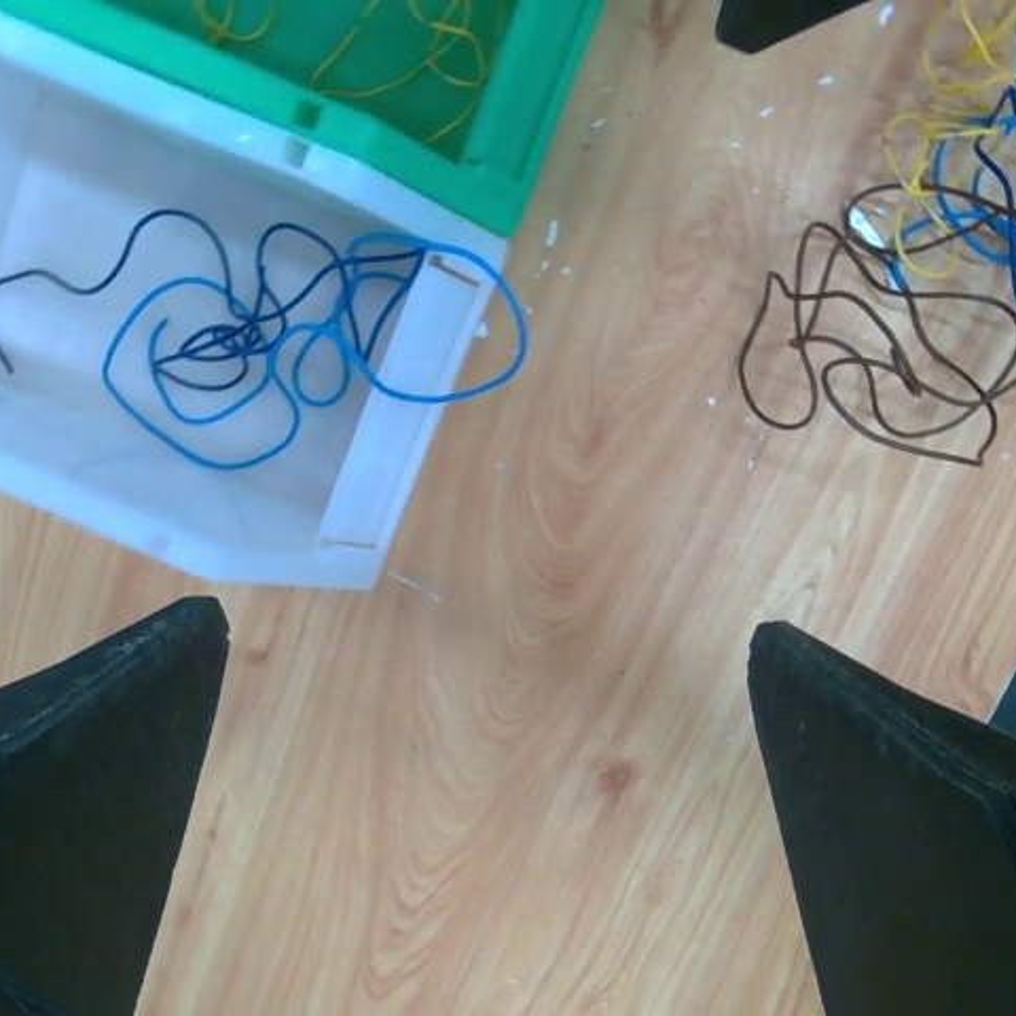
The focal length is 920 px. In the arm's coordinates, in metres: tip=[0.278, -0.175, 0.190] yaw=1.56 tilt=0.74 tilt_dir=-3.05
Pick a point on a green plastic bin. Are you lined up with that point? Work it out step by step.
Green plastic bin: at (388, 62)
Spot straight below the gripper: (535, 503)
Offset right in the image: about -0.052 m
Offset up in the image: about 0.145 m
Image right, in the arm's axes = (cos(yaw), sin(yaw)) = (cos(1.56), sin(1.56)) = (0.011, 1.000)
Image up, in the arm's axes = (-sin(yaw), cos(yaw)) = (-1.000, 0.011)
Move = offset right * image right + offset up * image up = -0.052 * (0.011, 1.000) + 0.145 * (-1.000, 0.011) = (-0.146, -0.050) m
Target = tip + move = (0.278, -0.175) + (-0.146, -0.050) = (0.132, -0.225) m
Distance to move = sqrt((-0.146)^2 + (-0.050)^2) = 0.154 m
Lined up (within 0.02 m)? 0.154 >= 0.02, so no
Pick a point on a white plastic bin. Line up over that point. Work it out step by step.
White plastic bin: at (1, 147)
Spot straight below the gripper: (535, 503)
Offset right in the image: about -0.175 m
Offset up in the image: about 0.115 m
Image right, in the arm's axes = (cos(yaw), sin(yaw)) = (cos(1.56), sin(1.56)) = (0.011, 1.000)
Image up, in the arm's axes = (-sin(yaw), cos(yaw)) = (-1.000, 0.011)
Move = offset right * image right + offset up * image up = -0.175 * (0.011, 1.000) + 0.115 * (-1.000, 0.011) = (-0.117, -0.174) m
Target = tip + move = (0.278, -0.175) + (-0.117, -0.174) = (0.161, -0.349) m
Distance to move = sqrt((-0.117)^2 + (-0.174)^2) = 0.210 m
Lined up before the move (within 0.02 m)? 0.210 >= 0.02, so no
